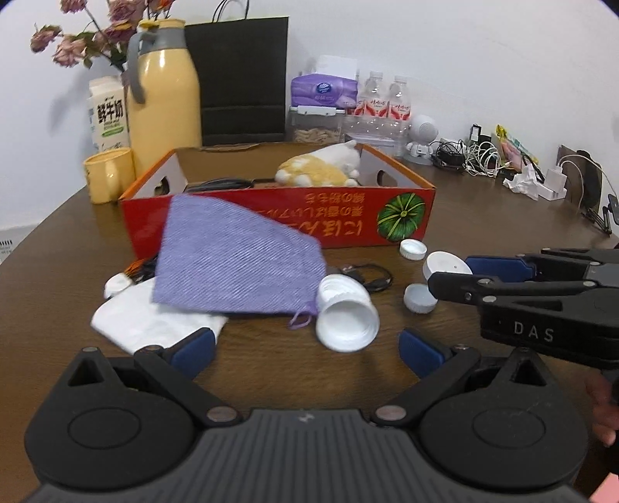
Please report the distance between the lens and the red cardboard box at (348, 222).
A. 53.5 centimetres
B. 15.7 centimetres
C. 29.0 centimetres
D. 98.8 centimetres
C
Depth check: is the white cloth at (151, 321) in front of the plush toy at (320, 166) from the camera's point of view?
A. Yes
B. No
A
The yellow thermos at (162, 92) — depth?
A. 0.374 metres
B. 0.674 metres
A
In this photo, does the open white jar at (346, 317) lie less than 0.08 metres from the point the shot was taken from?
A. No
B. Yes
A
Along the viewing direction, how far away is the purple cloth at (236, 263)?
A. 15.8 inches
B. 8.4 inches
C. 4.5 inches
B
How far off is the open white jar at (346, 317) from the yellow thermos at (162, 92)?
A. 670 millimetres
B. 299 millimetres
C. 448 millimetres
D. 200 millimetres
C
